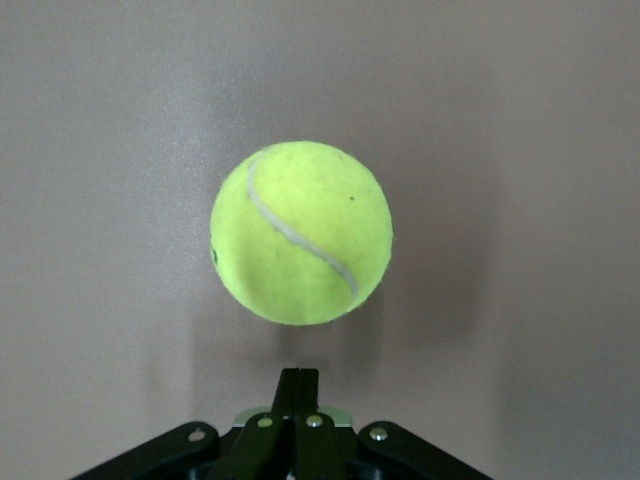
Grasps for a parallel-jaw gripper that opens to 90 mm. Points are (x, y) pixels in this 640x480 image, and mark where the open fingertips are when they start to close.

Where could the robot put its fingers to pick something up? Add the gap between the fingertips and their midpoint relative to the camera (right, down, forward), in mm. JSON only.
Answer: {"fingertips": [[208, 298], [395, 163]], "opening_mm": 90, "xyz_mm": [-8, -5, 151]}

